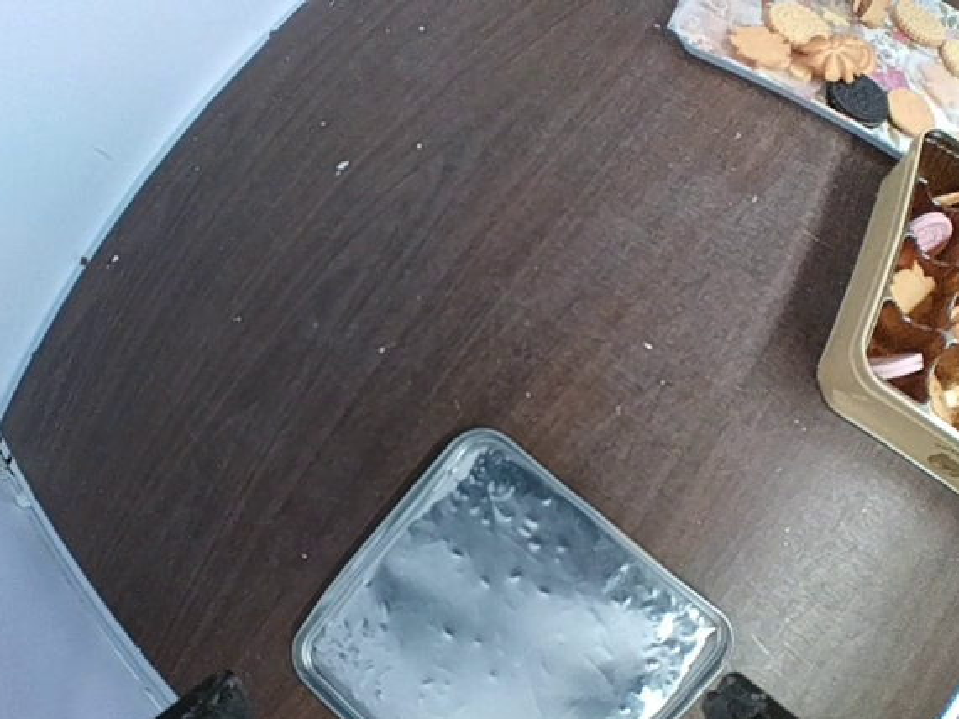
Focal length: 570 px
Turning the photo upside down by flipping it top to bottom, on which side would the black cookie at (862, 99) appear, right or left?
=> right
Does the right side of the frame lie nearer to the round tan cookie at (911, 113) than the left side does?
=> yes
